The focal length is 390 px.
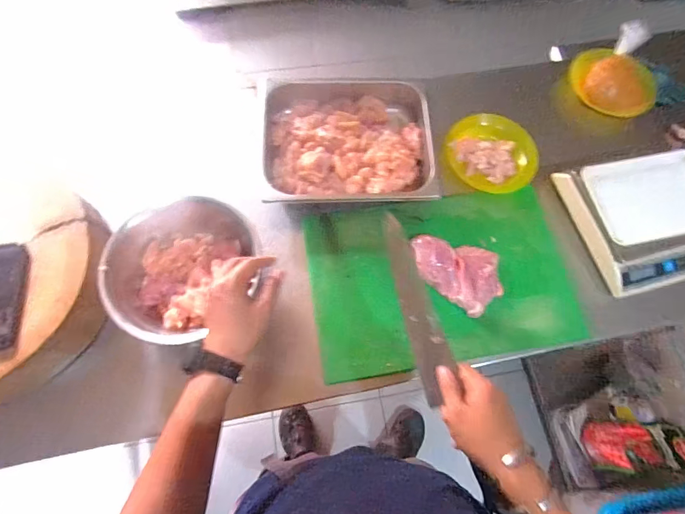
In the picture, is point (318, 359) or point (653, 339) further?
point (653, 339)

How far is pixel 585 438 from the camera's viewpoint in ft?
3.878

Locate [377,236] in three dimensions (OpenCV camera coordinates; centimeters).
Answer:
(6.2, -3.7, 69.1)

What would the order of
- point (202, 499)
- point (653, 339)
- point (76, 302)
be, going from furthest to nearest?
1. point (653, 339)
2. point (76, 302)
3. point (202, 499)

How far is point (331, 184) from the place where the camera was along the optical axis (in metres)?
0.718

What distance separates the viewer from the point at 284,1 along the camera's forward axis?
1.851 m

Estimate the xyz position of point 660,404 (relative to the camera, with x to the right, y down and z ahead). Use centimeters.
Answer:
(92.2, 42.9, 112.6)

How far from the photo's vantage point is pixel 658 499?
985mm

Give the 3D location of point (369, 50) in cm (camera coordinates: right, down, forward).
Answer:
(14.4, -112.0, 210.1)

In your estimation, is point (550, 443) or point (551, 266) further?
point (550, 443)

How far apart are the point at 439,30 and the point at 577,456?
1912mm

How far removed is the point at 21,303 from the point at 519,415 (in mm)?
1476

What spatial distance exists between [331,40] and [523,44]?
929 millimetres

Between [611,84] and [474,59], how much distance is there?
1.331 meters

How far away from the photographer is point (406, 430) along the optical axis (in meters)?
1.346

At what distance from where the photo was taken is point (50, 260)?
57.9 cm

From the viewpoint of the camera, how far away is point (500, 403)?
43.7cm

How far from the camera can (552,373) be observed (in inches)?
52.88

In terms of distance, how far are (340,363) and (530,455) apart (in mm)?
300

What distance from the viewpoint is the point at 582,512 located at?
3.819 ft

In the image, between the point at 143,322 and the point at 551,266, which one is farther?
the point at 551,266

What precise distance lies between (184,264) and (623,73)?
943mm

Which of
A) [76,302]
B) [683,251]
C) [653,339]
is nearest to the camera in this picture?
[76,302]
